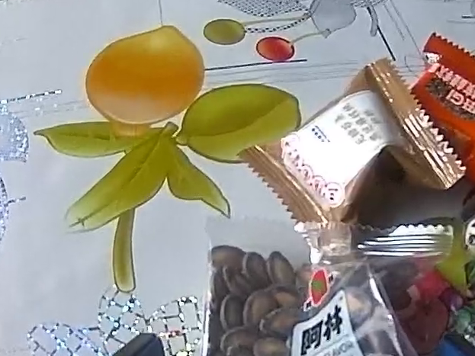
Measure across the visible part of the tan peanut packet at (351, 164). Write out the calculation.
True size ≈ 6.2 cm
Edges: (288, 210), (425, 113)
Apparent size = √((425 - 288)² + (210 - 113)²) = 168 px
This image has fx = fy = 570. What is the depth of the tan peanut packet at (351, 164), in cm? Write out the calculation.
Depth = focal length × true size / apparent size = 570 × 6.2 / 168 = 21.0 cm
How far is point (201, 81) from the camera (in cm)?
24.3
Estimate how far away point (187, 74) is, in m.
0.245
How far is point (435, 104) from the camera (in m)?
0.224
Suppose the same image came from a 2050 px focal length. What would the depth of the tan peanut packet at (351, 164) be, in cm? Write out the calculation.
Depth = focal length × true size / apparent size = 2050 × 6.2 / 168 = 75.7 cm
